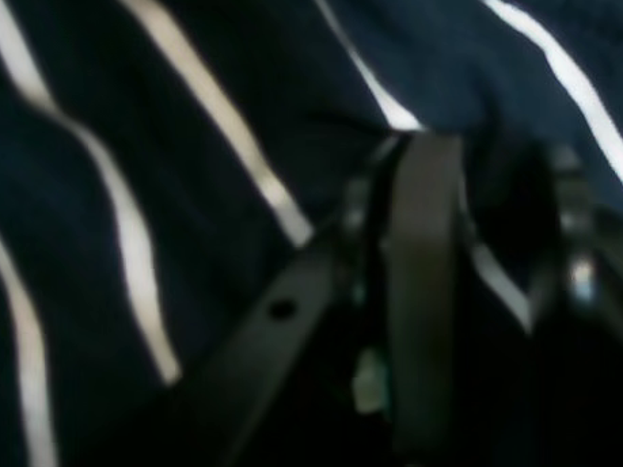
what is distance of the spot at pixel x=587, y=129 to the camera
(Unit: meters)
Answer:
0.113 meters
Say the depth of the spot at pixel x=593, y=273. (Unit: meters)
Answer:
0.086 meters
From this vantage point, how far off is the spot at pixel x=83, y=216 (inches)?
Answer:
5.0 inches
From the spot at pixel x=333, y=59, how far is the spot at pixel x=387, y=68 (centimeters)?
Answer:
0.8 centimeters
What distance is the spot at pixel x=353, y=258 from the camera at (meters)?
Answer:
0.096 meters
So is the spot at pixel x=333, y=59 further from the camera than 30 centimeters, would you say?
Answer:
No
